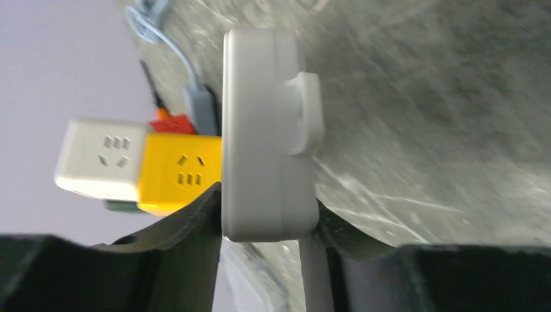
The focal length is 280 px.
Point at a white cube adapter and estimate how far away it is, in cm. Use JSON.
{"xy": [272, 114], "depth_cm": 10.1}
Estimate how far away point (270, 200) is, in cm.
9.7
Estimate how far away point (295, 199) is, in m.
0.10
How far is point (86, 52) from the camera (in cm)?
57.1
